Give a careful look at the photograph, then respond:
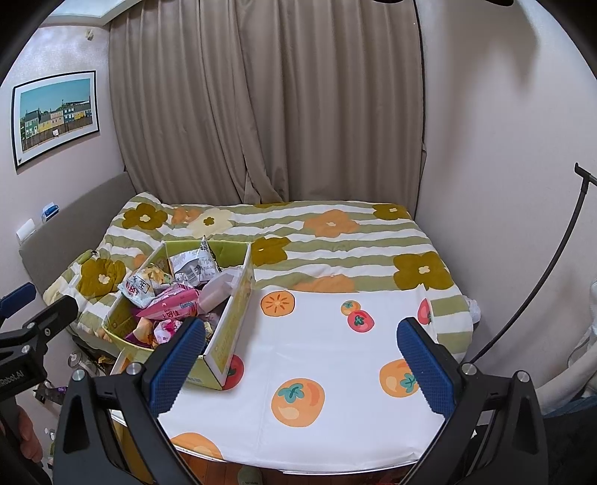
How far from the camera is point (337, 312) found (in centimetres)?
46.7

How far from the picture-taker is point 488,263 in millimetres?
669

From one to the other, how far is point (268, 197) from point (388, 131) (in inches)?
34.81

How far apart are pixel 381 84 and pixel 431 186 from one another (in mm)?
701

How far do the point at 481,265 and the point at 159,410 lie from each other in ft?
3.388

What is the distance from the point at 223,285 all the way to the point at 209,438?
268mm

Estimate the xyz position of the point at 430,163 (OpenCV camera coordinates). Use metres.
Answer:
(0.786, -0.544, 1.136)

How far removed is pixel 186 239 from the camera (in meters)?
1.073

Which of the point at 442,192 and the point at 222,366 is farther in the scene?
the point at 442,192

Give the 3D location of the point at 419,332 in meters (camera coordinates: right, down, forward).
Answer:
(0.058, 0.038, 0.094)

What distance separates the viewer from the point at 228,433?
26.7cm

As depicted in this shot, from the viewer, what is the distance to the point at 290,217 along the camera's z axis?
3.914 ft

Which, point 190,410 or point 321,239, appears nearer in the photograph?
point 190,410

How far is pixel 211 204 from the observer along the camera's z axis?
1480 mm

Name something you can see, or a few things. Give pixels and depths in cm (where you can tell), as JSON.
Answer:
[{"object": "bare tablecloth", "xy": [317, 358], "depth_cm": 38.1}, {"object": "black stand pole", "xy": [540, 284]}, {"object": "green striped flower quilt", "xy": [336, 239], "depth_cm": 102.5}]

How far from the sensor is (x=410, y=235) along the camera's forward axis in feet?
3.236

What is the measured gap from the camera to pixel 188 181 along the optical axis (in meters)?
1.393

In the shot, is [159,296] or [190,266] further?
[190,266]
